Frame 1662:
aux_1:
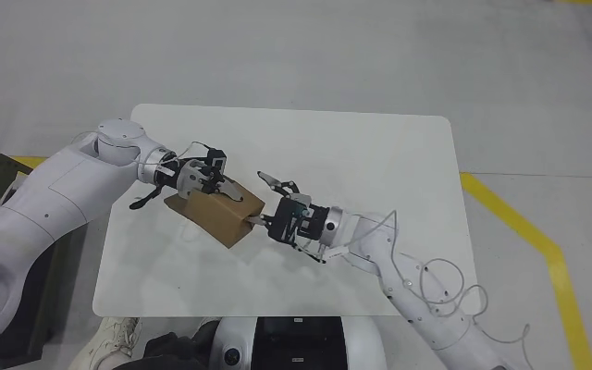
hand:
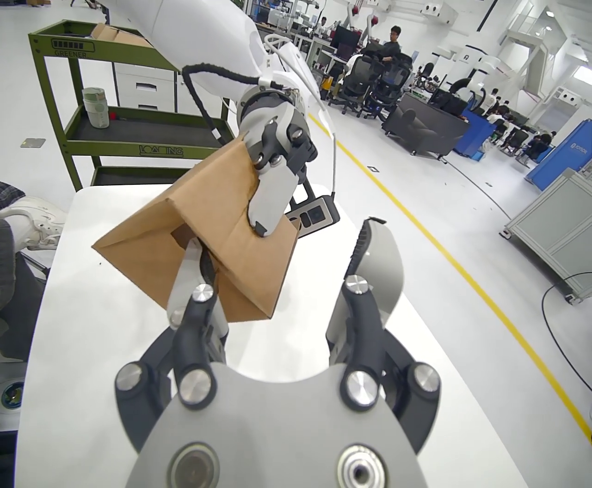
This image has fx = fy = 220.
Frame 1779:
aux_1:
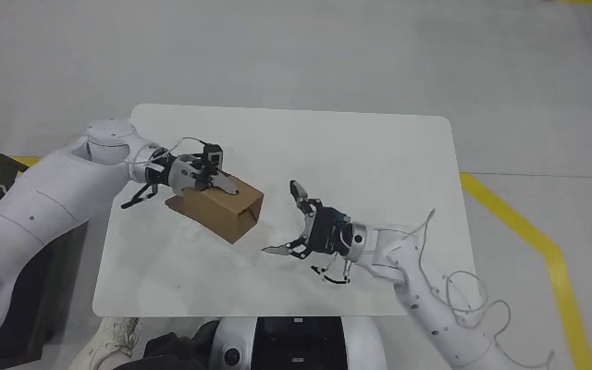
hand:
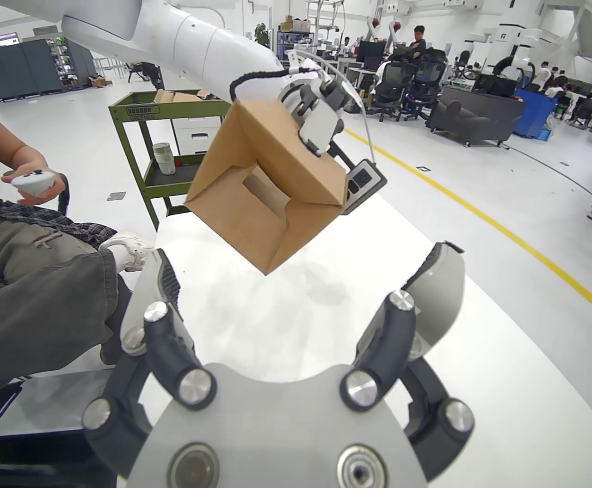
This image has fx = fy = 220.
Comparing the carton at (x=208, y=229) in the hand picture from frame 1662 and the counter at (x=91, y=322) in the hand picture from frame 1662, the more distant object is the counter.
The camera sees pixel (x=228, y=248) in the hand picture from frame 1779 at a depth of 470 mm.
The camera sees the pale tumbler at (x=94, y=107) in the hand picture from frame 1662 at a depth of 729 mm.
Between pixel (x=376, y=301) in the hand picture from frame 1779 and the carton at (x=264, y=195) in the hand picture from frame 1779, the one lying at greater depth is pixel (x=376, y=301) in the hand picture from frame 1779.
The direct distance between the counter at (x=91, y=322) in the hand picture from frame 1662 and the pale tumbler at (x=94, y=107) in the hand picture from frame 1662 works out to 821 mm.
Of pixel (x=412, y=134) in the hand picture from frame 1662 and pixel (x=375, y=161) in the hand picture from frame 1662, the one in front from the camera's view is pixel (x=375, y=161) in the hand picture from frame 1662.
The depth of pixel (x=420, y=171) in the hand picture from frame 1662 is 2901 mm.
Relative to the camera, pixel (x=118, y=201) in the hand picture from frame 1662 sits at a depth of 424 mm.
